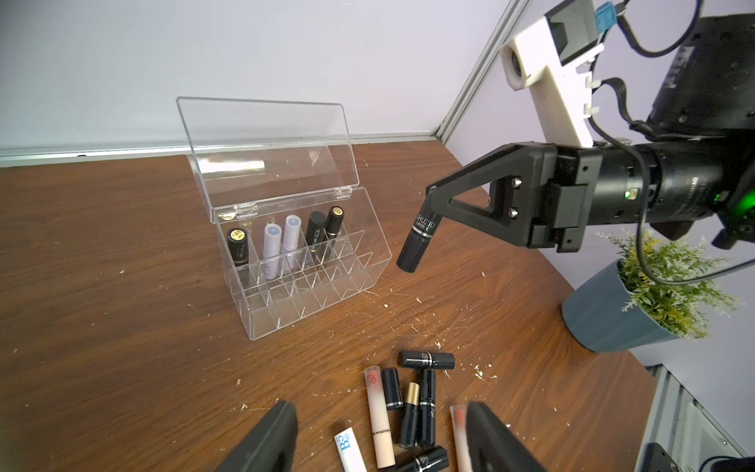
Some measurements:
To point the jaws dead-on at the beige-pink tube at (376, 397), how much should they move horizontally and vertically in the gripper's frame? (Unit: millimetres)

2 to the left, then 172 down

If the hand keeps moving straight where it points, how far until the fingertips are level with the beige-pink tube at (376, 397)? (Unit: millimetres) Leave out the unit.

132

